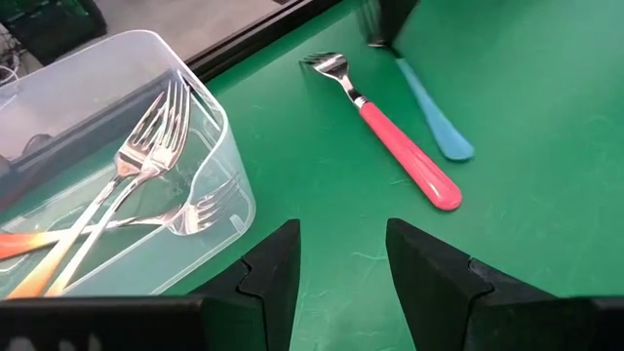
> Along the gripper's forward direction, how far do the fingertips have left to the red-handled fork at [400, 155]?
109 mm
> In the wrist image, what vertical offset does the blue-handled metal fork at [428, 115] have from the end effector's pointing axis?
Up 19 mm
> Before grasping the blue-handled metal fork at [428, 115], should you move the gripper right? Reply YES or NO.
YES
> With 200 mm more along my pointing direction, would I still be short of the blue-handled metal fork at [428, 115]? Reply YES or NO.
NO
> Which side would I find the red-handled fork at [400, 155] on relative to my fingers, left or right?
Right
